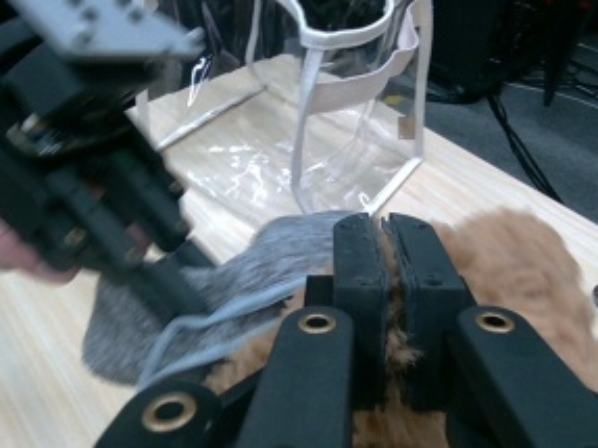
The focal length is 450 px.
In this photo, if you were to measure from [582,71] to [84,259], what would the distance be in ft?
7.809

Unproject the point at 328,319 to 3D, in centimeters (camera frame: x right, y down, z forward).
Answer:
(0.5, 1.5, 7.2)

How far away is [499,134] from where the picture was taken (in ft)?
5.381

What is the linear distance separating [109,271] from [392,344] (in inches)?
5.60

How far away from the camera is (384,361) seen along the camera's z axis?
7.9 centimetres

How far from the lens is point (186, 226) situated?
0.212 metres

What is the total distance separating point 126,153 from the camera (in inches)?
8.41

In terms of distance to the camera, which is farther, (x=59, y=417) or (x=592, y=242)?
(x=592, y=242)

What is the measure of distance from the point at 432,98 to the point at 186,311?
1.792 meters

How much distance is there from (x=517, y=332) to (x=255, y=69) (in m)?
0.564

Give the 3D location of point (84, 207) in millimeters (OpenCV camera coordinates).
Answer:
(-82, -6, 182)

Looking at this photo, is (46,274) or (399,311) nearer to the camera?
(399,311)

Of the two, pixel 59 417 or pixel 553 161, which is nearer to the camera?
pixel 59 417

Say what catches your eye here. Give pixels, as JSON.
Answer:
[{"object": "brown plush toy", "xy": [524, 269]}]

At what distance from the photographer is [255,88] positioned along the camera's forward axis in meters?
0.613

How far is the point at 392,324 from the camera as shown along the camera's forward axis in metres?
0.082

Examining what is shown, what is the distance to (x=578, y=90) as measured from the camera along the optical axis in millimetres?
1876

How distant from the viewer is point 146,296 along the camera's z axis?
191mm
